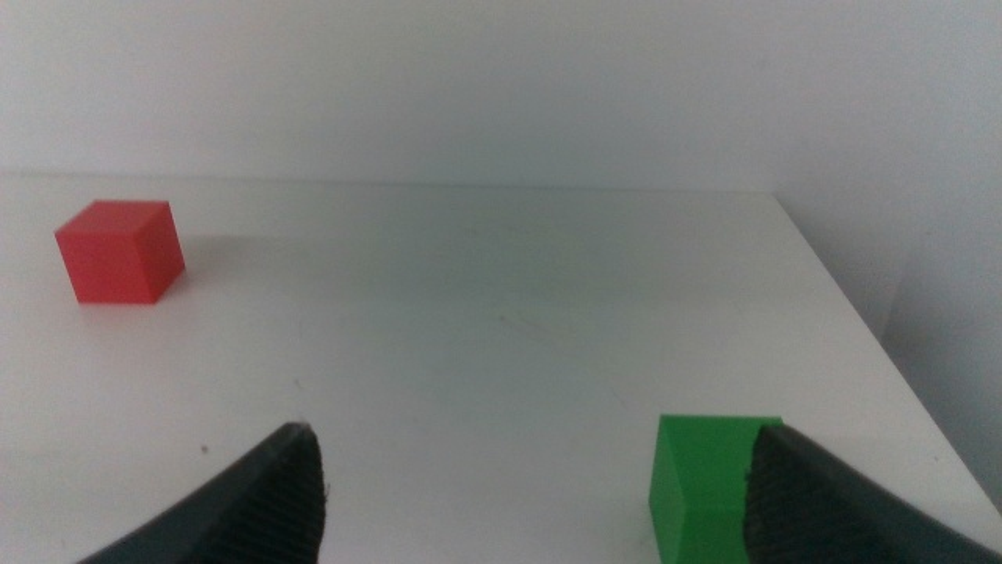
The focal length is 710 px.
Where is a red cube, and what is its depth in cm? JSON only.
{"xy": [121, 249], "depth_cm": 44.1}
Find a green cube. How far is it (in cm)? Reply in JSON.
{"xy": [713, 481], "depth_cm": 25.3}
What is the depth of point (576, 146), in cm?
62.4
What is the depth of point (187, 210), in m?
0.591
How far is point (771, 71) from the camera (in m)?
0.585
